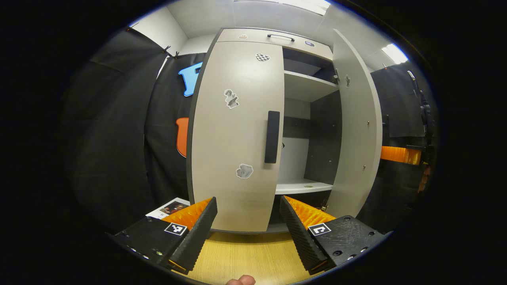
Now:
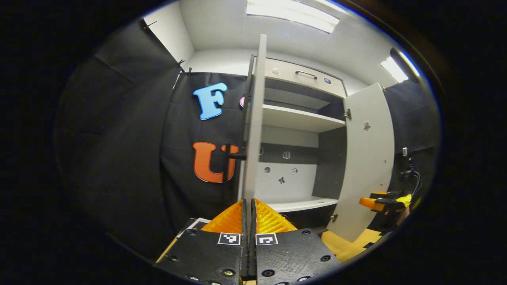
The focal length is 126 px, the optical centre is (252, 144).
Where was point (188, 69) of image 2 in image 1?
[175, 53]
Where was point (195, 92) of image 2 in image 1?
[180, 72]
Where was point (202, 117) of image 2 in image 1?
[185, 94]
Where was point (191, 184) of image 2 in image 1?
[174, 160]
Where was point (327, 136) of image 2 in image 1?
[319, 104]
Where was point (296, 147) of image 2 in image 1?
hidden
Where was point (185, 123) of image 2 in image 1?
[170, 101]
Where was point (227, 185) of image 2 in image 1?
hidden
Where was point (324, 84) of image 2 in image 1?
[305, 46]
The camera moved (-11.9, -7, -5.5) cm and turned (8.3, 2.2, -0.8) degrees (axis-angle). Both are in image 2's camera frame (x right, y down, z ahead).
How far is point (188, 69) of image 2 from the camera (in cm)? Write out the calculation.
Match in image 1: (175, 53)
Lens distortion: too large to triangulate
Depth ~ 76.2 cm
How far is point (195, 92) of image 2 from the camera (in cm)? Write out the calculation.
Match in image 1: (180, 72)
Lens distortion: too large to triangulate
Depth ~ 74.1 cm
